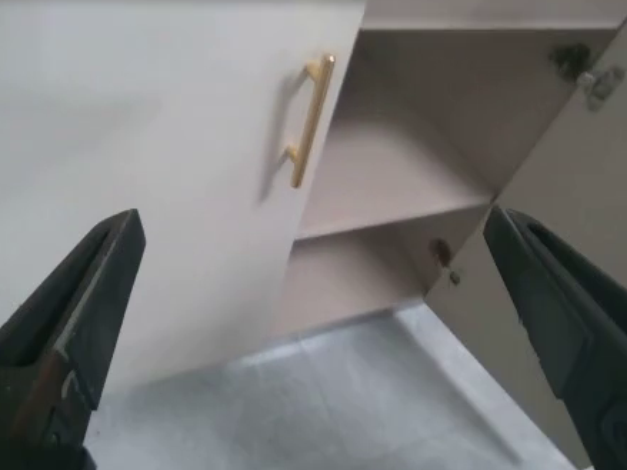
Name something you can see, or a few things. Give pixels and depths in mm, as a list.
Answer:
- shut white door [84,150]: 362 mm
- open cupboard [400,195]: 746 mm
- gold handle [310,120]: 428 mm

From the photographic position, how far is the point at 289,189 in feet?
1.704

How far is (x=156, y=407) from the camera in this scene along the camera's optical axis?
31.64 inches

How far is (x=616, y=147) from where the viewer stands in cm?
60.7

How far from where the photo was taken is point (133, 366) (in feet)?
2.299

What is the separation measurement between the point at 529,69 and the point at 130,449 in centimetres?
87.0

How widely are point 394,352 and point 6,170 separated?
0.831 m

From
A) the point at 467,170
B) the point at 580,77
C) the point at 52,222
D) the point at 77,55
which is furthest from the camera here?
the point at 467,170

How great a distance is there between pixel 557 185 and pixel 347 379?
0.530m

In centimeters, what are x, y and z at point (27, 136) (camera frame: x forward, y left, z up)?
(33.0, 21.2, 7.4)

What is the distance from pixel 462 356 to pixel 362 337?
0.769 feet

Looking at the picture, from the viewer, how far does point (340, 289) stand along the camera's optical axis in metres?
0.957

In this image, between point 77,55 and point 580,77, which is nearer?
point 77,55

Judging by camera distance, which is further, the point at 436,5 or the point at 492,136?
the point at 492,136

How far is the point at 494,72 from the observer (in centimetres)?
75.4

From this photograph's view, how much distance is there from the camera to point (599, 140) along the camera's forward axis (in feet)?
2.042

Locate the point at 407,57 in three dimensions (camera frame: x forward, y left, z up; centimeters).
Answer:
(91.3, -18.2, 34.4)

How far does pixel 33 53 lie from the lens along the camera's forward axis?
286 millimetres
